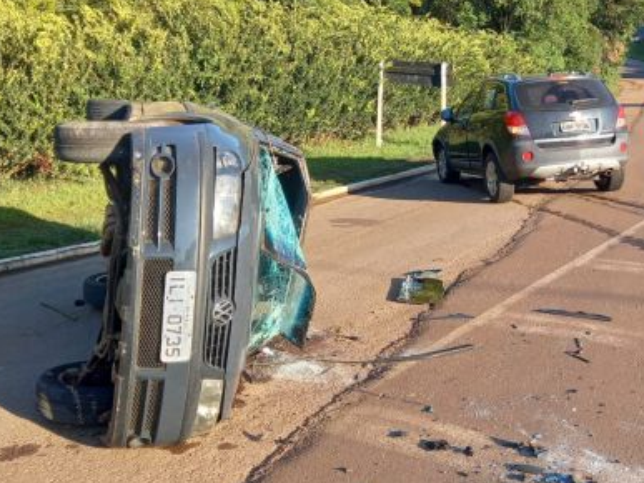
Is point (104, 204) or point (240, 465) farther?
point (104, 204)

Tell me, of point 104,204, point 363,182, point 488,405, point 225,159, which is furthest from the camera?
point 363,182

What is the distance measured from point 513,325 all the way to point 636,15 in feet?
207

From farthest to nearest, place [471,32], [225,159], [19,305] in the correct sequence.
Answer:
[471,32]
[19,305]
[225,159]

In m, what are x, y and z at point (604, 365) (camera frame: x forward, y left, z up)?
(6.03, -1.76, -0.77)

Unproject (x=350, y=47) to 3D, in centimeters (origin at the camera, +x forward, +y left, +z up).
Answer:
(2198, -63, 426)

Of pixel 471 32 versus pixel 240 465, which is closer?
pixel 240 465

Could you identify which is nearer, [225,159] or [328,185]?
[225,159]

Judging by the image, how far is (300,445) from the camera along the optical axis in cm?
498

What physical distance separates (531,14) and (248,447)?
1614 inches

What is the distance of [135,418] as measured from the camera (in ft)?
15.3

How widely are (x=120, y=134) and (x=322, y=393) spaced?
6.21 feet

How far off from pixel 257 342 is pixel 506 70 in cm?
3287

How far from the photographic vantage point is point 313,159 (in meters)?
18.9

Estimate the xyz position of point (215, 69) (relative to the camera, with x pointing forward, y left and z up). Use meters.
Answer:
(17.16, 1.80, 2.92)

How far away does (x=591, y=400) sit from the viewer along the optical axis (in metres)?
5.41

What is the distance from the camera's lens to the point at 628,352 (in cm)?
628

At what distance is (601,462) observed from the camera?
4.58 m

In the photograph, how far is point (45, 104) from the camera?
1386 centimetres

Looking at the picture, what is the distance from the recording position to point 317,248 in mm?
10478

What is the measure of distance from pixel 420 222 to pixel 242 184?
7.65 metres

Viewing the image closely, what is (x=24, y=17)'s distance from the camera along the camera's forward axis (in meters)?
14.1

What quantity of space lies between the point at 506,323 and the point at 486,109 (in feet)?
25.3
